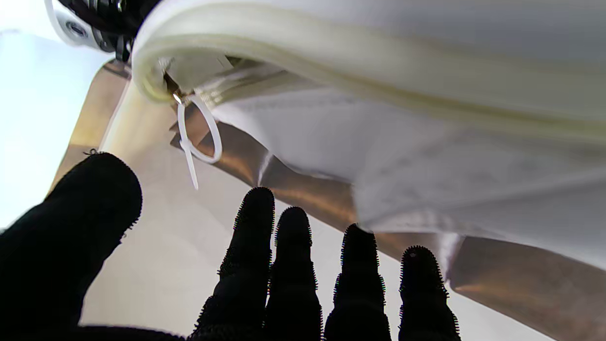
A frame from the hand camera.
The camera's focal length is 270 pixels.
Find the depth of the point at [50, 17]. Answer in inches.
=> about 6.7 in
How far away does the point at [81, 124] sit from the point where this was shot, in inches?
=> about 34.4 in
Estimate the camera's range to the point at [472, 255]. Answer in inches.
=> about 15.9 in
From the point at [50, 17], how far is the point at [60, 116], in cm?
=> about 91.3 cm
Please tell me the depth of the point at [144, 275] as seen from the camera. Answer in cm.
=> about 63.6 cm
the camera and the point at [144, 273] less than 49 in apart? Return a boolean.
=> true
